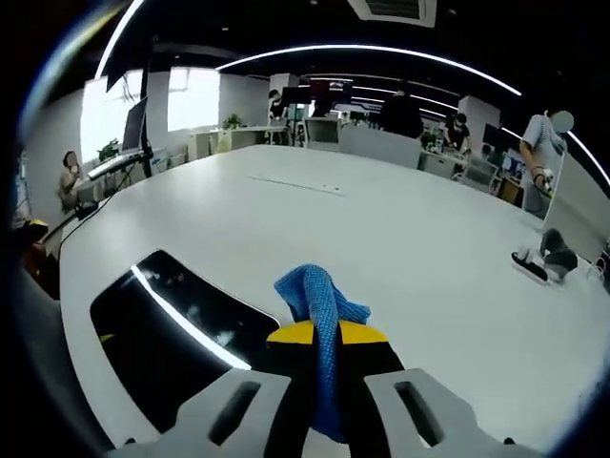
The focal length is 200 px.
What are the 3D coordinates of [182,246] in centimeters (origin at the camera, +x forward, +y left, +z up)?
(24.4, 19.8, -2.5)

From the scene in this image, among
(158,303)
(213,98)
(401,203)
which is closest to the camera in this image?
(158,303)

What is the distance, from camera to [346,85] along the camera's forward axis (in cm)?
233.3

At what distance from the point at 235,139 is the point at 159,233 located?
4.015m

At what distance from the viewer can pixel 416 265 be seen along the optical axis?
0.819 feet

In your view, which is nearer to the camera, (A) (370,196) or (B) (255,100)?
(A) (370,196)

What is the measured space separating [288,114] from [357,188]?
403.9cm

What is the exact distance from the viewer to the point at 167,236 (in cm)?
26.2

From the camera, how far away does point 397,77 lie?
4088mm

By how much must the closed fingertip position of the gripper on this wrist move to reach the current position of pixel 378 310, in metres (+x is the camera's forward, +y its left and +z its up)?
(0.057, -0.050, -0.027)

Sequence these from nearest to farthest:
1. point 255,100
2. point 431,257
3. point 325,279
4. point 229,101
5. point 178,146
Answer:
point 325,279 < point 431,257 < point 178,146 < point 229,101 < point 255,100

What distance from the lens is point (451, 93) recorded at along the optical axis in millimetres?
3803

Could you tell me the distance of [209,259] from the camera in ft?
0.758

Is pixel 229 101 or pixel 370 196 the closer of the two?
pixel 370 196

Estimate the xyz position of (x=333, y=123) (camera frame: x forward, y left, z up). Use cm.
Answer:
(183.7, -15.6, 108.2)

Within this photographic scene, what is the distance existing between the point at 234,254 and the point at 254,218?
0.098 metres

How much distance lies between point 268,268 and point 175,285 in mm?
115

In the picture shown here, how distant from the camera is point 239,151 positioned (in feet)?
3.214

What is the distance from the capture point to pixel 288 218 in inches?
13.28

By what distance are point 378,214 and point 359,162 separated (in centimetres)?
52.6

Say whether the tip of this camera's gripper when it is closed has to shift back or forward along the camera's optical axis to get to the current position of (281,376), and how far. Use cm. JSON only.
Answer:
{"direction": "back", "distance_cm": 7.2}

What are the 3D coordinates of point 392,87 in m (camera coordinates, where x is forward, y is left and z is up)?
(4.433, -2.156, 4.127)

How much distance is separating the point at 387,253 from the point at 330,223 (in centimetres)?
10.9

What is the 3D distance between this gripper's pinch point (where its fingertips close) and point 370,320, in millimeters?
69

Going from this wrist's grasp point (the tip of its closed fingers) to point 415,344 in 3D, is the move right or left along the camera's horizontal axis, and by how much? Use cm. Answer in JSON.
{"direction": "right", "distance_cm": 7.9}

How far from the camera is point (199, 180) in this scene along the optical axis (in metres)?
0.514

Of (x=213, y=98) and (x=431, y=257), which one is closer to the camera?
(x=431, y=257)
